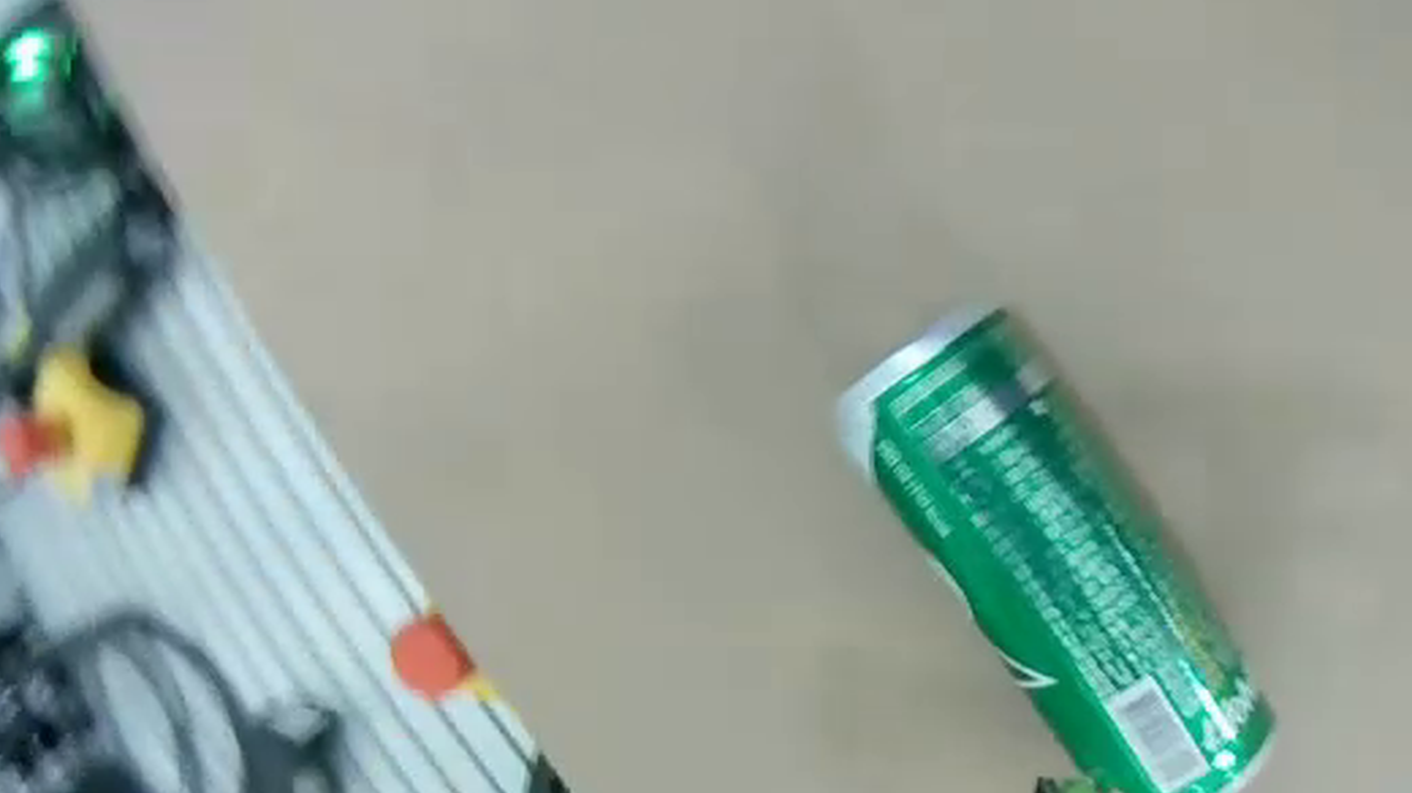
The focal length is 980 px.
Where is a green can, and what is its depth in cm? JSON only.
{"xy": [997, 473], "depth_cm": 21.8}
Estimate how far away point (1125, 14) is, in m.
0.228
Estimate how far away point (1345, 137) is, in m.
0.218
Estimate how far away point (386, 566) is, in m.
0.510
